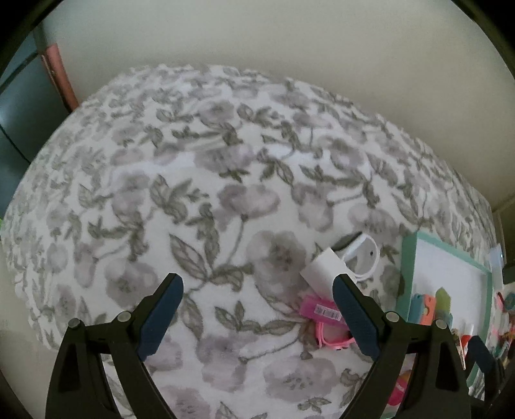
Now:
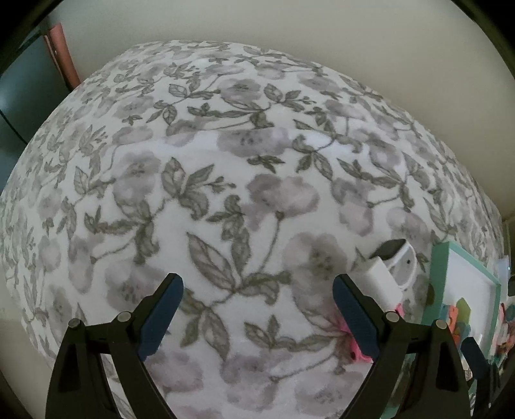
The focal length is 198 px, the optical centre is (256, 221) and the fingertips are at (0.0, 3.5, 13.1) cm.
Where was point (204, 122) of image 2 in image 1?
[184, 143]
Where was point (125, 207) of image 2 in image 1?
[121, 216]
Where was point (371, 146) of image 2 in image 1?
[333, 151]
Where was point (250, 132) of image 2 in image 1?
[221, 150]
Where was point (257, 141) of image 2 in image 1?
[226, 157]
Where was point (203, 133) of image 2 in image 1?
[184, 153]
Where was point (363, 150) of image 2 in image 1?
[324, 156]
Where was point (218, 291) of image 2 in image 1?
[194, 281]
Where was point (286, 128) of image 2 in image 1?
[252, 144]
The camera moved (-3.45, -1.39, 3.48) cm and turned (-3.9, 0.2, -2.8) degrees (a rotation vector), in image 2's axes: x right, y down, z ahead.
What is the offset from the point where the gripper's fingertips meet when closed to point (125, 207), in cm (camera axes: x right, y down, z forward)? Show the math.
In image 1: (121, 216)
Lens distortion: significant, but it mostly cancels in the depth
Corrected for the turn = (121, 216) rotated by (3.9, -0.2, 2.8) degrees = (120, 196)
Shift in y = 196 - 207 = -11 px
Pixels from centre = 196 - 221 = -25 px
Depth = (focal length · move down - pixels from centre · move ahead) / shift = (198 · (-1.39) - (-25) · 3.48) / (-11) = (-275.22 - (-87)) / (-11) = -188.22 / (-11) = 17.1 cm
Right of the camera ≈ -13.5 cm
Down from the camera ≈ -1.5 cm
From the fingertips = (right, down, depth) - fingertips = (-13.5, -1.5, 17.1) - (0.0, 3.5, 13.1) = (-13.5, -5.0, 4.0) cm
Would closing now pinch that exact spot? no
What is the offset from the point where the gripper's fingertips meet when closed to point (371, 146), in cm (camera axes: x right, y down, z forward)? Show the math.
In image 1: (333, 151)
Lens distortion: too large to triangulate
Depth by eye ≈ 20.6 cm
Right of the camera ≈ 14.5 cm
Down from the camera ≈ -9.4 cm
From the fingertips = (right, down, depth) - fingertips = (14.5, -9.4, 20.6) - (0.0, 3.5, 13.1) = (14.5, -12.9, 7.5) cm
Would closing now pinch that exact spot? no
